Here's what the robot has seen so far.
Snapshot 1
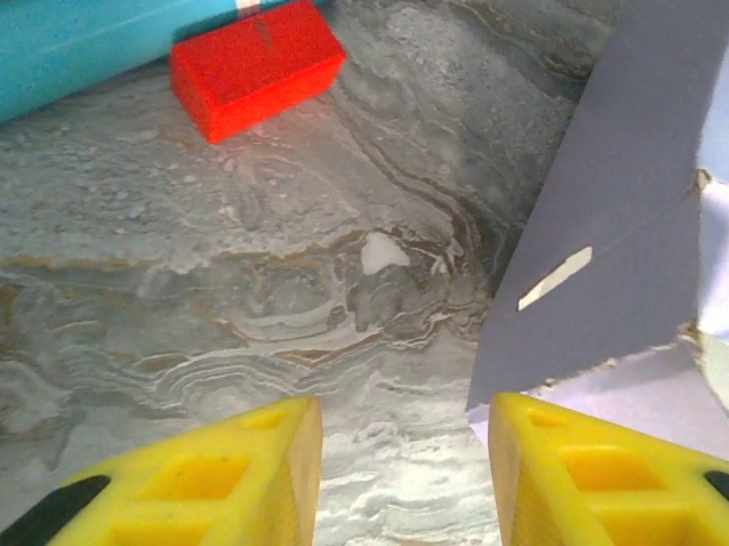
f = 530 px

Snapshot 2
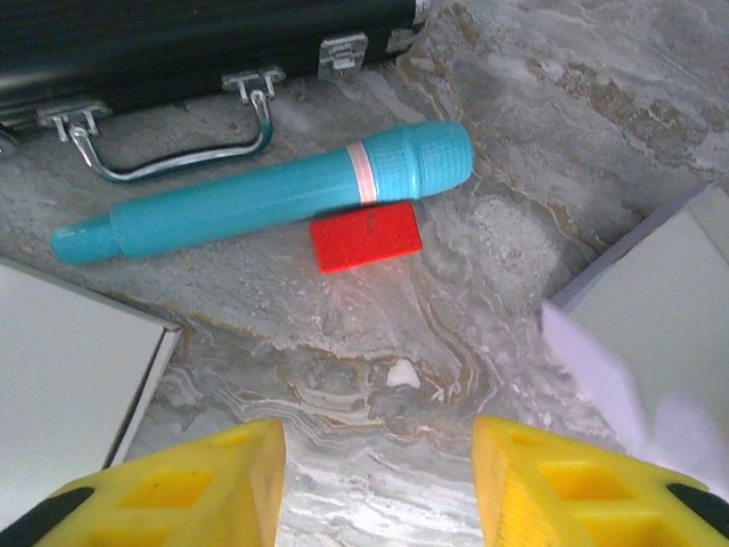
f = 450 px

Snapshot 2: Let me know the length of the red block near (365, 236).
2.4 inches
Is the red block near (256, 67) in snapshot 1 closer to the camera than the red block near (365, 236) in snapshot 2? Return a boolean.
True
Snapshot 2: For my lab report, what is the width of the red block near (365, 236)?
1.2 inches
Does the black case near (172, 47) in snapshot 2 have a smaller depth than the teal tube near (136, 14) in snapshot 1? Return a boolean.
False
